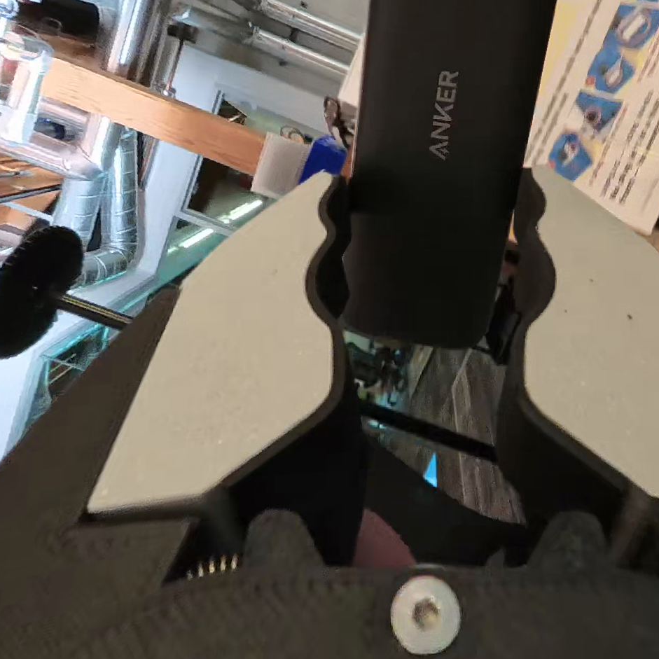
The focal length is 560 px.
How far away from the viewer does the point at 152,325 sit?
91 millimetres

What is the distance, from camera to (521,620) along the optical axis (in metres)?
0.052

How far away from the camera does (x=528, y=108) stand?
11.2 centimetres

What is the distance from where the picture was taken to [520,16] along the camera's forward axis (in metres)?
0.102

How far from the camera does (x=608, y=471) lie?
63mm

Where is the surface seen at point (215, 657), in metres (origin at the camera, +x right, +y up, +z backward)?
(-0.008, -0.026, -0.055)

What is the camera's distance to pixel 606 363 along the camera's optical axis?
7.4 cm

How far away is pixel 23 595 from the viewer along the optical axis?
6.6 cm

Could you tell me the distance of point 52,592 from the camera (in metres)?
0.065

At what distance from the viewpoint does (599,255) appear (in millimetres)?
90
